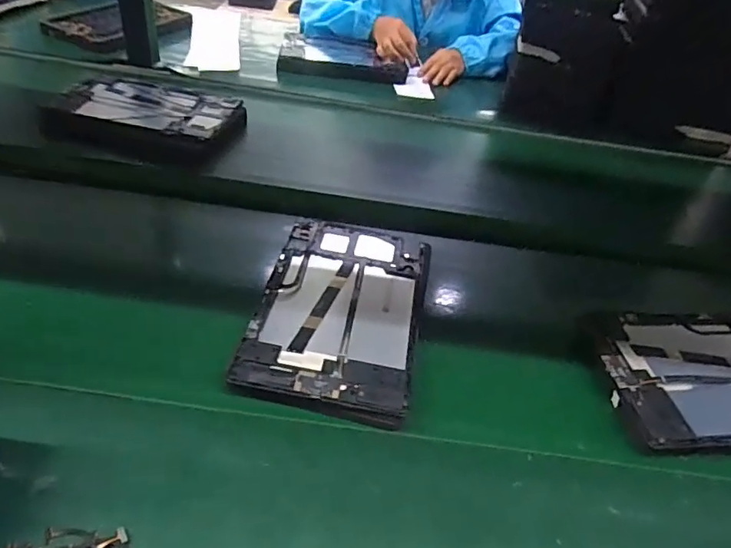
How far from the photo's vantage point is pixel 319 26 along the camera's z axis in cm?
108.9

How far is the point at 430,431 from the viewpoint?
0.435 m

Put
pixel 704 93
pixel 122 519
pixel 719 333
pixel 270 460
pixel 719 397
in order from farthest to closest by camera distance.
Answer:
pixel 704 93, pixel 719 333, pixel 719 397, pixel 270 460, pixel 122 519

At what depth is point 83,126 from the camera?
0.740m

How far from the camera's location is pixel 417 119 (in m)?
0.969

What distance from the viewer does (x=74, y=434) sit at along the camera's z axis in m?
0.411

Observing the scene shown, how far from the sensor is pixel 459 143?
3.244 feet

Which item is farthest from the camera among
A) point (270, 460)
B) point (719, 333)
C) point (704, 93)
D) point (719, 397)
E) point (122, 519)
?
point (704, 93)

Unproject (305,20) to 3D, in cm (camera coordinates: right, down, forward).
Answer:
(-12.6, -53.7, 111.3)

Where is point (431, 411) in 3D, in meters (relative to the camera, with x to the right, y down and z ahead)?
(0.056, 0.117, 0.449)

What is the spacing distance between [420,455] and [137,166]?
58.5cm

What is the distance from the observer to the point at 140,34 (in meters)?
0.881

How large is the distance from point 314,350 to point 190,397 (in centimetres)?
11.1

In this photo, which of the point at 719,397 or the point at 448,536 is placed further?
the point at 719,397

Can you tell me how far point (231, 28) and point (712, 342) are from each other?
1.052 meters

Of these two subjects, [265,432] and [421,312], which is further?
[421,312]

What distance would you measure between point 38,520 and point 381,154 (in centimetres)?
77.8

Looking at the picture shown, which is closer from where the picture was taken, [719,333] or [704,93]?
[719,333]

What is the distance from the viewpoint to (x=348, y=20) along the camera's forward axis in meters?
1.078

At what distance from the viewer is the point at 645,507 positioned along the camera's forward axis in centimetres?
41.5

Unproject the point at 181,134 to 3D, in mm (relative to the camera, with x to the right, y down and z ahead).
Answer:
(-259, -196, 741)

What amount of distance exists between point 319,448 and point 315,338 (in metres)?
0.104

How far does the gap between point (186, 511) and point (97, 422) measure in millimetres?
112
